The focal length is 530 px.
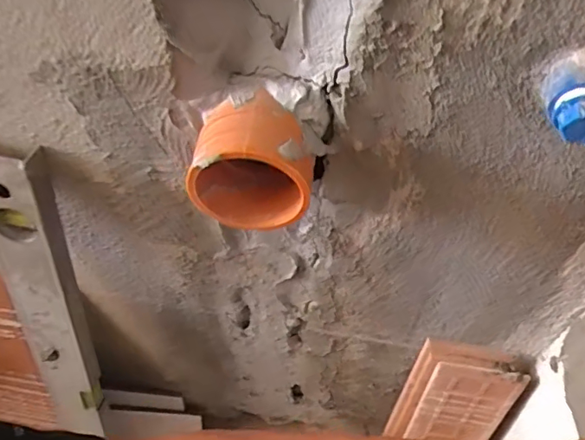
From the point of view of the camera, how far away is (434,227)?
1.143 ft

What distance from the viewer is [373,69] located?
0.259 m

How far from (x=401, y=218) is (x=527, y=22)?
0.487ft

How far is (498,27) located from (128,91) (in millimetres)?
195

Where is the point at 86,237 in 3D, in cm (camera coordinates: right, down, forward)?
(-17.2, 1.5, 43.9)

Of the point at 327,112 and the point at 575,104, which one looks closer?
the point at 575,104

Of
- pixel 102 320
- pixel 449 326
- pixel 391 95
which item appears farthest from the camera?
pixel 102 320

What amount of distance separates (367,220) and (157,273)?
20.7 centimetres

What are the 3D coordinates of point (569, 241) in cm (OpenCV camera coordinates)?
(17.6, 1.3, 33.4)

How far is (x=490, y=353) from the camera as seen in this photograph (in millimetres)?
466

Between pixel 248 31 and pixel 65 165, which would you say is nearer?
pixel 248 31

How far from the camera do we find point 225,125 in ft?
0.905

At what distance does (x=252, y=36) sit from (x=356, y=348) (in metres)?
0.331

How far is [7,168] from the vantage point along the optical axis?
34.0cm

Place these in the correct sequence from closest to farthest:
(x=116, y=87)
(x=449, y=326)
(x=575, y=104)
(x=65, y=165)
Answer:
(x=575, y=104)
(x=116, y=87)
(x=65, y=165)
(x=449, y=326)

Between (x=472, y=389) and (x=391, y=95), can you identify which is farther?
(x=472, y=389)

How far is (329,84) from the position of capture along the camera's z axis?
0.903 ft

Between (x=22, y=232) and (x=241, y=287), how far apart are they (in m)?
0.179

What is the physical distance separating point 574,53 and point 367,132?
0.342ft

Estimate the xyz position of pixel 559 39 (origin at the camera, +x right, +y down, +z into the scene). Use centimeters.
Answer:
(11.7, -7.9, 23.1)

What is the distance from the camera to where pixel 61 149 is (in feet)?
1.144

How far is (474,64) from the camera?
248 mm

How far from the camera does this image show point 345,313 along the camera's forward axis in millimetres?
465
